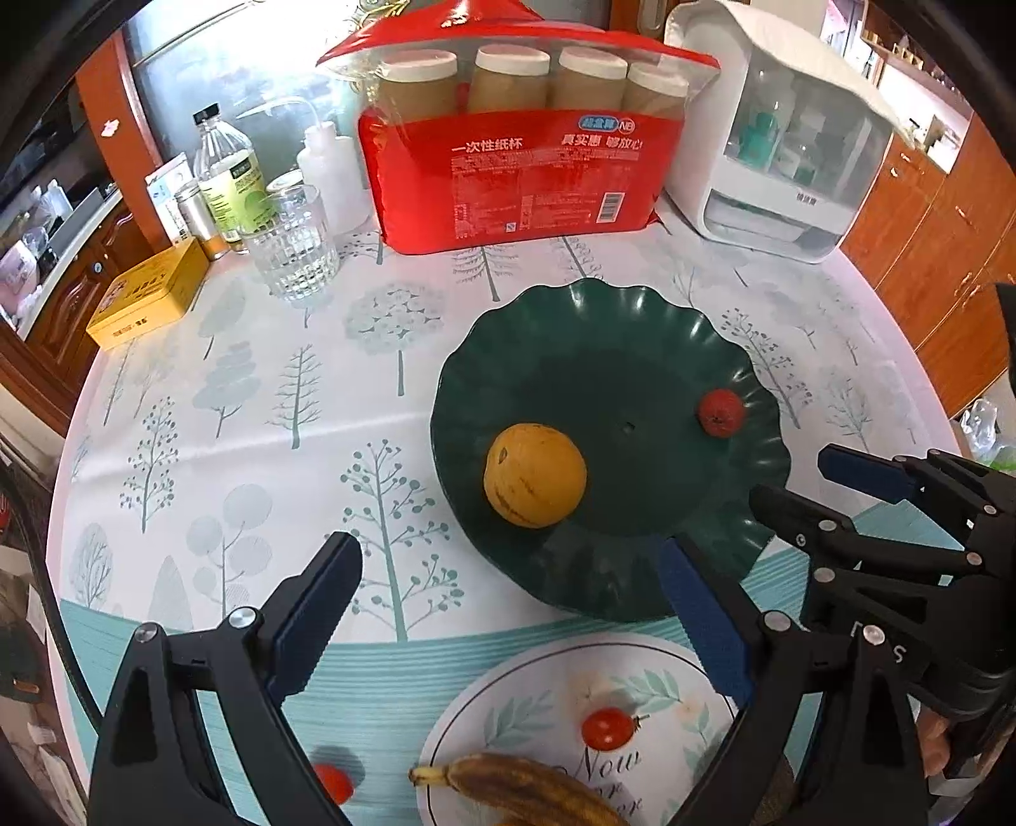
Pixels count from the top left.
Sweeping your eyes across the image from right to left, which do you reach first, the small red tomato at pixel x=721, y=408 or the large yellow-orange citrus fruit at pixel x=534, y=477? the small red tomato
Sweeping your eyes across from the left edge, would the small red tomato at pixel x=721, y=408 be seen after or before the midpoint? after
